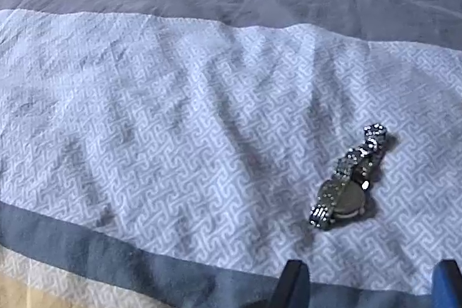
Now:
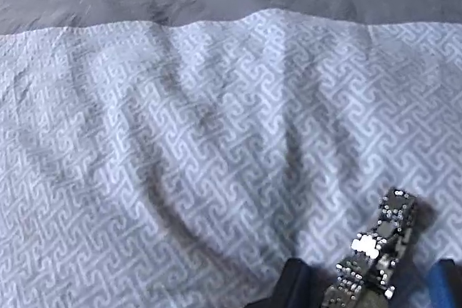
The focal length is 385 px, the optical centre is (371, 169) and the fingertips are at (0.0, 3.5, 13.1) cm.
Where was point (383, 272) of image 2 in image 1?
[364, 169]
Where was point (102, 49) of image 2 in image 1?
[183, 35]
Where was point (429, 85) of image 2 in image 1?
[402, 78]
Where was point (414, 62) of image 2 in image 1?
[395, 65]
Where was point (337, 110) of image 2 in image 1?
[344, 85]
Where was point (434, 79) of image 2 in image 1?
[406, 75]
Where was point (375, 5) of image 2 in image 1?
[375, 28]
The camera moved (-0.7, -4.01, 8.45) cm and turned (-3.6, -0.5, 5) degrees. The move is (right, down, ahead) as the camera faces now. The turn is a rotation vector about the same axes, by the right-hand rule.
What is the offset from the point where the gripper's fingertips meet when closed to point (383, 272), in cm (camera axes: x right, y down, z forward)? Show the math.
Same point in image 1: (364, 169)
Lens distortion: small
Without the rotation = (364, 169) rotated by (3.6, 0.5, -5) degrees = (366, 145)
Parallax in y = 145 - 272 = -127 px
Pixels from centre = 145 - 169 = -24 px
Depth = (focal length * move down - pixels from centre * move ahead) / parallax = (385 * (-4.01) - (-24) * 8.45) / (-127) = (-1543.85 - (-202.8)) / (-127) = -1341.05 / (-127) = 10.6 cm
Right of the camera = (x - centre x) * depth / focal length = (383 - 371) * 10.6 / 385 = 0.3 cm
Down from the camera = (y - centre y) * depth / focal length = (272 - 169) * 10.6 / 385 = 2.8 cm
From the fingertips = (right, down, depth) - fingertips = (0.3, 2.8, 10.6) - (0.0, 3.5, 13.1) = (0.3, -0.7, -2.5) cm
Would the fingertips close on that exact spot? maybe
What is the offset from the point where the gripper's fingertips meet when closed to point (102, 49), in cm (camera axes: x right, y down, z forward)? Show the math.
Same point in image 1: (183, 35)
Lens distortion: too large to triangulate
Depth by eye ≈ 14.9 cm
Right of the camera ≈ -13.3 cm
Down from the camera ≈ -5.9 cm
From the fingertips = (right, down, depth) - fingertips = (-13.3, -5.9, 14.9) - (0.0, 3.5, 13.1) = (-13.3, -9.4, 1.8) cm
Would the fingertips close on that exact spot? no
